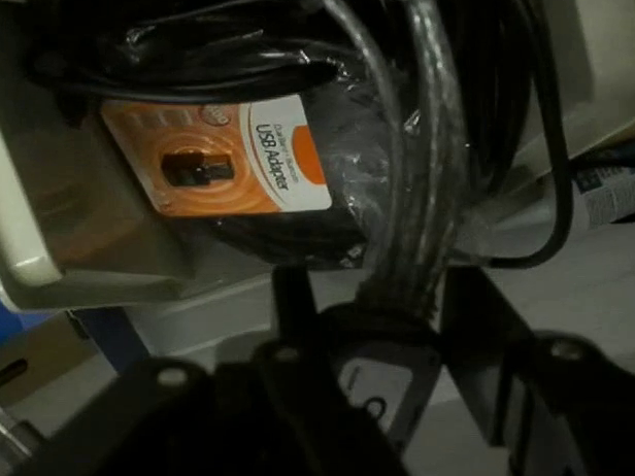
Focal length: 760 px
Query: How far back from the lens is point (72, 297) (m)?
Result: approx. 0.252 metres
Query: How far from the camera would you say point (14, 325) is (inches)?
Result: approx. 15.8 inches
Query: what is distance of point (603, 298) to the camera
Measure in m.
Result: approx. 0.402 metres
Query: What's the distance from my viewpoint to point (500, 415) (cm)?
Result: approx. 13.4 centimetres
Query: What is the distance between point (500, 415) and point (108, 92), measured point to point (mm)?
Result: approx. 190 millimetres
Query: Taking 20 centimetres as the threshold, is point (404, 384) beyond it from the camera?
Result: no
